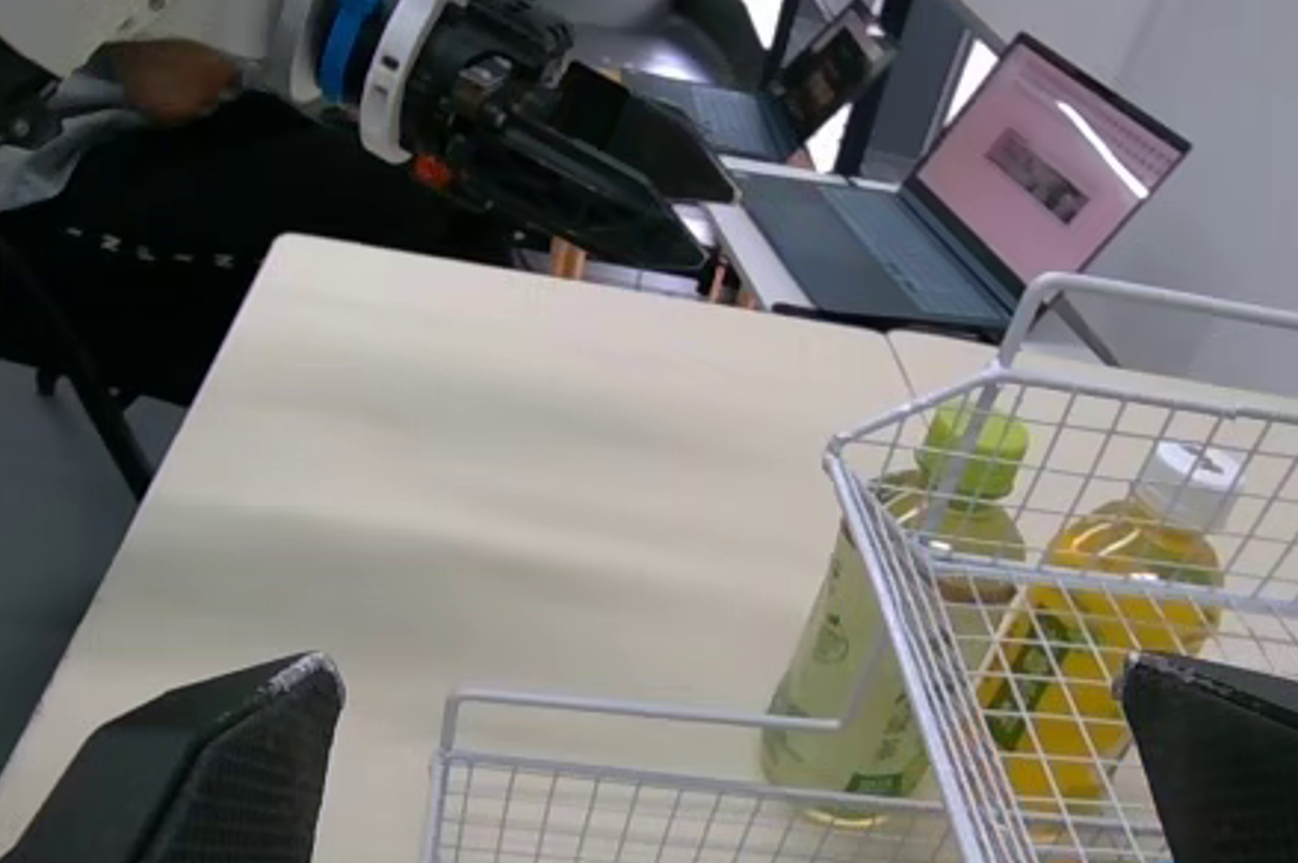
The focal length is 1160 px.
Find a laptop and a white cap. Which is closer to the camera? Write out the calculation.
Laptop: pixel (1048, 161), depth: about 109.4 cm
White cap: pixel (1187, 486), depth: about 33.7 cm
Comparison: 33.7 < 109.4
Answer: white cap
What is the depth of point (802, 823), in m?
0.397
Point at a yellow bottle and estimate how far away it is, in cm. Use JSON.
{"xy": [870, 755], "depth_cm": 37.3}
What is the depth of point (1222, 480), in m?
0.339
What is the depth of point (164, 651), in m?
0.401
